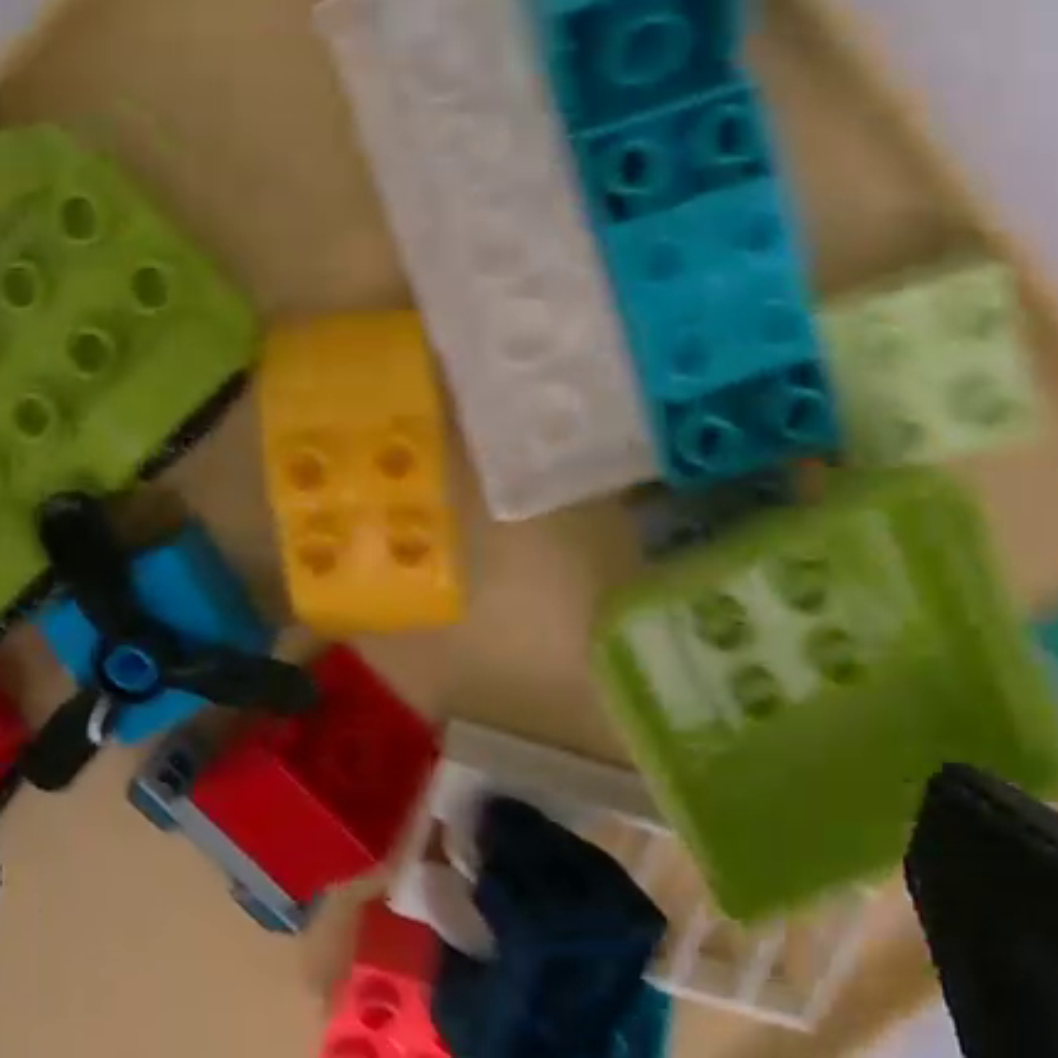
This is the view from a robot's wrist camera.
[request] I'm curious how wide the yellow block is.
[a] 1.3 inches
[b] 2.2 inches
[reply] [a] 1.3 inches
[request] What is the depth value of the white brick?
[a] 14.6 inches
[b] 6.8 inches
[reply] [b] 6.8 inches
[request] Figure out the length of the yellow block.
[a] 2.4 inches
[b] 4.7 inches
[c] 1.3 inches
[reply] [a] 2.4 inches
